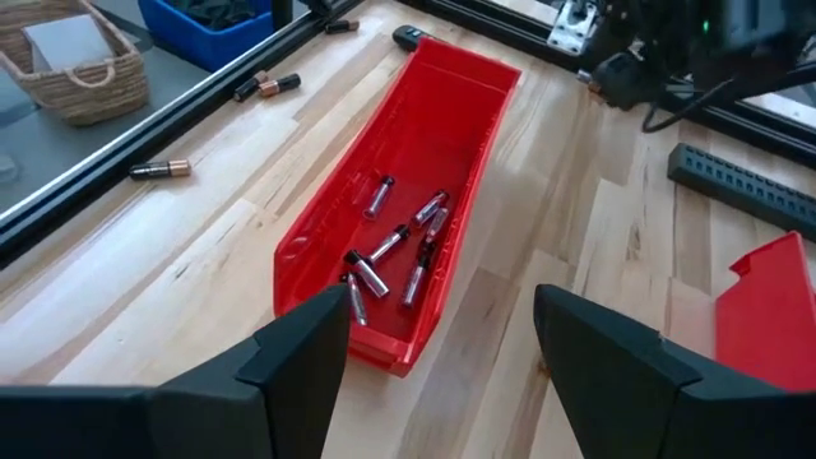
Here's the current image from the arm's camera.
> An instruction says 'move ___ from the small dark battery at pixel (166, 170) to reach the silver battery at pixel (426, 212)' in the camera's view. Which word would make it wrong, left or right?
left
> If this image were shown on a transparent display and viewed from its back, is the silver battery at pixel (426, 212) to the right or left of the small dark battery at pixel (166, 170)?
left
